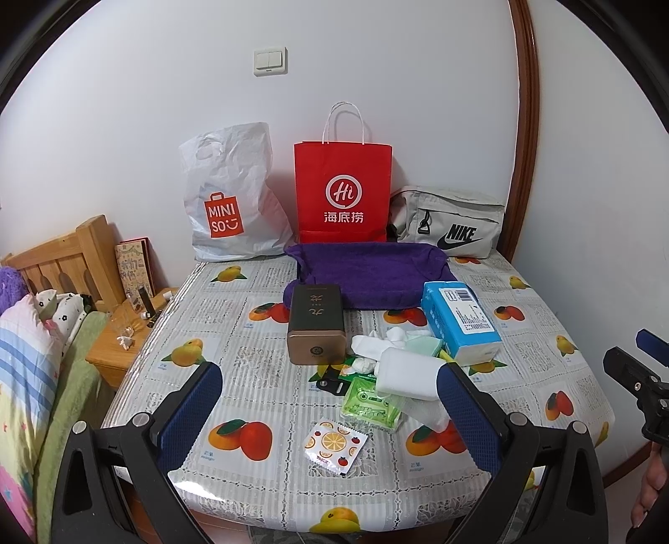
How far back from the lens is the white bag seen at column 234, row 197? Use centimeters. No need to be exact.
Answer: 49
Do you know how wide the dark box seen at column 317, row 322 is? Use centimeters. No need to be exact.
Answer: 8
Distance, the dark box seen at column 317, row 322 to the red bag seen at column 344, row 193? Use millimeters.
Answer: 359
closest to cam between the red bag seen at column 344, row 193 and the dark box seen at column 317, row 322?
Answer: dark box
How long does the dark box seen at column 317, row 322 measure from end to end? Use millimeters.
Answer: 130
